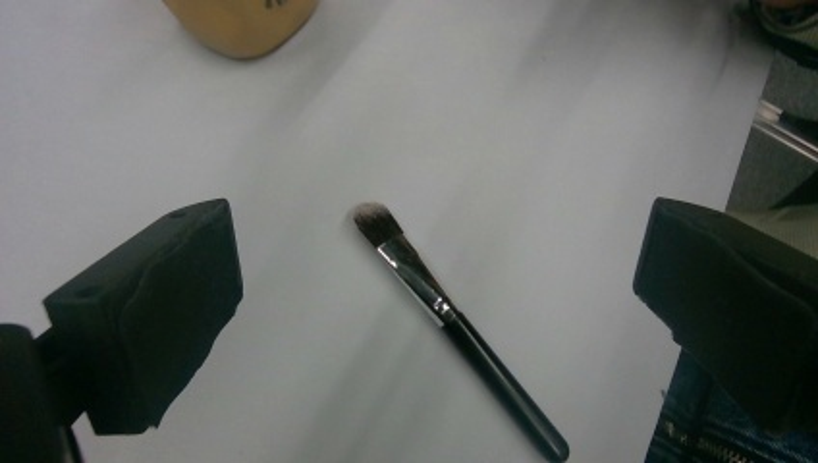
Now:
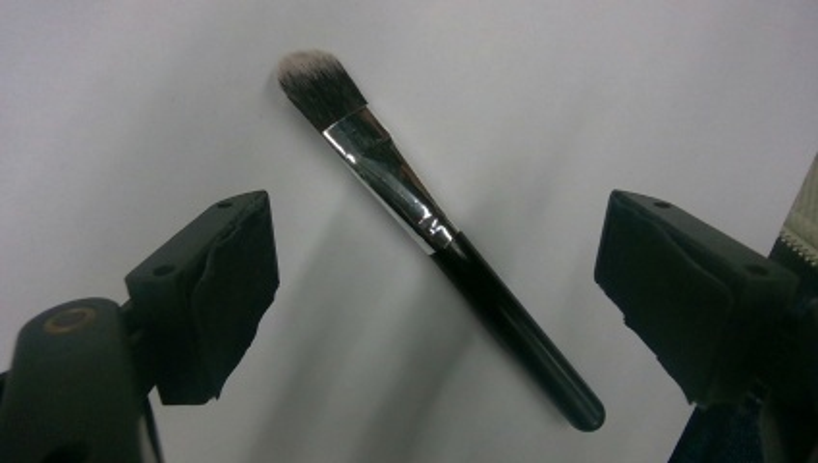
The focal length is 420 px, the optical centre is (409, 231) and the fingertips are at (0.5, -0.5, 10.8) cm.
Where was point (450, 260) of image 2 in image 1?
[455, 330]
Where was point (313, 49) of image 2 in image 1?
[374, 201]
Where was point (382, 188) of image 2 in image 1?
[412, 282]
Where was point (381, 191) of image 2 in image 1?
[411, 284]
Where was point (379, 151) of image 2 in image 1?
[410, 260]
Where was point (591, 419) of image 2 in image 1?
[558, 454]
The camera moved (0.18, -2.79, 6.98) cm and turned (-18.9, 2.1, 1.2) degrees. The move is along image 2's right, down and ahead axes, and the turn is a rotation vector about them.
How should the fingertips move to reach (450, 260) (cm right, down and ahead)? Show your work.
Match in image 1: (455, 330)
Lens distortion: small
Corrected for the turn = (455, 330) rotated by (18.9, -2.1, -1.2) degrees = (439, 189)
Shift in y = 189 - 260 = -71 px
Pixels from centre = 189 - 231 = -42 px
Depth = (focal length × move down - pixels from centre × move ahead) / shift = (420 × (-2.79) - (-42) × 6.98) / (-71) = (-1171.8 - (-293.16)) / (-71) = -878.64 / (-71) = 12.4 cm
Right of the camera = (x - centre x) × depth / focal length = (450 - 409) × 12.4 / 420 = 1.2 cm
Down from the camera = (y - centre y) × depth / focal length = (260 - 231) × 12.4 / 420 = 0.9 cm
Offset = (right, down, depth) - fingertips = (1.2, 0.9, 12.4) - (0.5, -0.5, 10.8) = (0.7, 1.4, 1.6) cm
Between the fingers? maybe
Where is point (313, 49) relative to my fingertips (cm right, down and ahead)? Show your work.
Match in image 1: (374, 201)
Lens distortion: small
Corrected for the turn = (374, 201) rotated by (18.9, -2.1, -1.2) degrees = (352, 53)
Shift in x = 352 - 313 = 39 px
Pixels from centre = 352 - 409 = -57 px
Depth = (focal length × move right - pixels from centre × move ahead) / shift = (420 × 0.18 - (-57) × 6.98) / 39 = (75.6 - (-397.86)) / 39 = 473.46 / 39 = 12.1 cm
Right of the camera = (x - centre x) × depth / focal length = (313 - 409) × 12.1 / 420 = -2.8 cm
Down from the camera = (y - centre y) × depth / focal length = (49 - 231) × 12.1 / 420 = -5.2 cm
Offset = (right, down, depth) - fingertips = (-2.8, -5.2, 12.1) - (0.5, -0.5, 10.8) = (-3.3, -4.7, 1.3) cm
Between the fingers? no
